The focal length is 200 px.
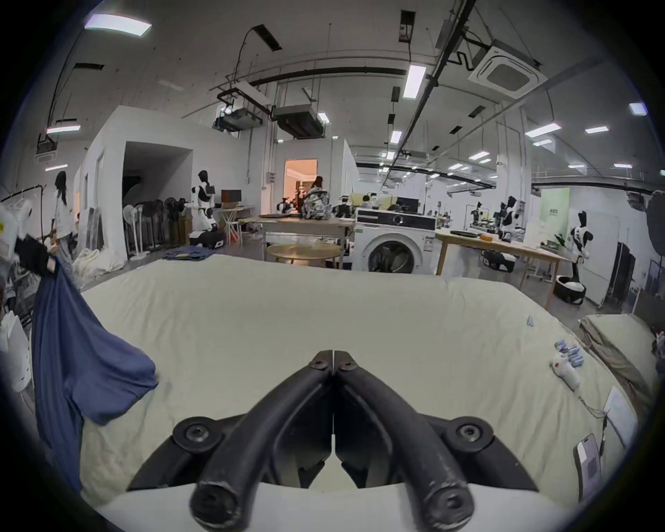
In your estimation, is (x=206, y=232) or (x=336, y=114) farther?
(x=336, y=114)

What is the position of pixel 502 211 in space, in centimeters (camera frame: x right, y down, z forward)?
(368.1, -118.3, 310.2)

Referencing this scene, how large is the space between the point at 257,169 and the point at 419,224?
5.789 m

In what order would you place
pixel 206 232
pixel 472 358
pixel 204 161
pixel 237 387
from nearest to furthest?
pixel 237 387
pixel 472 358
pixel 206 232
pixel 204 161

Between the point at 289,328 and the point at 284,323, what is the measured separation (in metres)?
0.027

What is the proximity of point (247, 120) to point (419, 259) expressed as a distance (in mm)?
5941

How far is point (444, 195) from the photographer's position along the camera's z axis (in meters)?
6.635

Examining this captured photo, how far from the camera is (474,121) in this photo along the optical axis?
510.9 centimetres

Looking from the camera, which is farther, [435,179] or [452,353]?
[435,179]

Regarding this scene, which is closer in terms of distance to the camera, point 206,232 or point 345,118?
point 206,232

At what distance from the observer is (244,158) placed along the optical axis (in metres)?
5.342

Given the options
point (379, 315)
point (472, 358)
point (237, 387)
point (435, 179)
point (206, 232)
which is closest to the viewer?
point (237, 387)

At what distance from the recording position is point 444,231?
1422 millimetres

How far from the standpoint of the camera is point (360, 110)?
631.5 centimetres

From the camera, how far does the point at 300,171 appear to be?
6269mm

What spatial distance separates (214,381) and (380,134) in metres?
9.035

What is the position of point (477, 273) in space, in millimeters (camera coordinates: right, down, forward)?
(2817, 147, 3160)

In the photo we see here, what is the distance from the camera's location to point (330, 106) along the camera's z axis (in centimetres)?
607.3

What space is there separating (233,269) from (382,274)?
0.693 metres

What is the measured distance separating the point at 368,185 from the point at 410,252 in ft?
23.428

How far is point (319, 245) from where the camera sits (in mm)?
2068

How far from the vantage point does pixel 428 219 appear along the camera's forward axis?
126.9 cm

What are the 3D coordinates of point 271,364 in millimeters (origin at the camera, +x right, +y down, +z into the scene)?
(-122, 197, 354)
